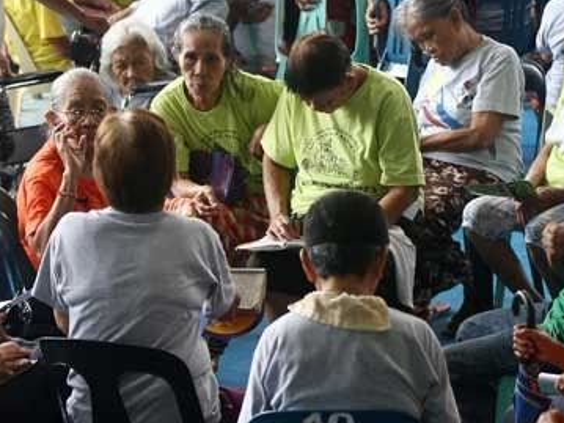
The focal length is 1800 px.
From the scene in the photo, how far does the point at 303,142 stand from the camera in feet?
17.6

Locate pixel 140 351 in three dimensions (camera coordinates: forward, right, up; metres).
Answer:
(4.04, -0.32, -0.31)

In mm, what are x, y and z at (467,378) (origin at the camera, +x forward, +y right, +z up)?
(4734, 485, -436)

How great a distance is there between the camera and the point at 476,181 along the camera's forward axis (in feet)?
18.7

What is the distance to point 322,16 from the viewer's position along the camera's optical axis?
7.69 meters

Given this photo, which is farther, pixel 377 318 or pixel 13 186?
pixel 13 186

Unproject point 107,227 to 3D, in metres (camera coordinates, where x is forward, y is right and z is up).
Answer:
(4.16, -0.40, -0.04)

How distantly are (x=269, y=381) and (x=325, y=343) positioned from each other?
6.1 inches

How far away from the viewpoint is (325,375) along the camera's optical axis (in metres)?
3.70

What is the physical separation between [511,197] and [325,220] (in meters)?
1.77

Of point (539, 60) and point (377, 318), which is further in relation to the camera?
point (539, 60)

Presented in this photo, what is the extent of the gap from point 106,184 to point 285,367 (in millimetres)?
724

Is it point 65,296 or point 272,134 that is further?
point 272,134

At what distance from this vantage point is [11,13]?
7.20m

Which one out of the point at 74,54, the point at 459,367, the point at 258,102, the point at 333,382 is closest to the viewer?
the point at 333,382

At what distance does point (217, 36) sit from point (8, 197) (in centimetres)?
80

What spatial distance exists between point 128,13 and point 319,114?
2.29m

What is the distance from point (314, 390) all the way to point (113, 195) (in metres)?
0.77

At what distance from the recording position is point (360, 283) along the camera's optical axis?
382 centimetres

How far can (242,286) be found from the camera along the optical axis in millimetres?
4812

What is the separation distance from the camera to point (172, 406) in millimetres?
4102

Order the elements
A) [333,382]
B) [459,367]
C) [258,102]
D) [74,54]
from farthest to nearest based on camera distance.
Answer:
[74,54] → [258,102] → [459,367] → [333,382]

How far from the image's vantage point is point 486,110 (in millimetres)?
5658
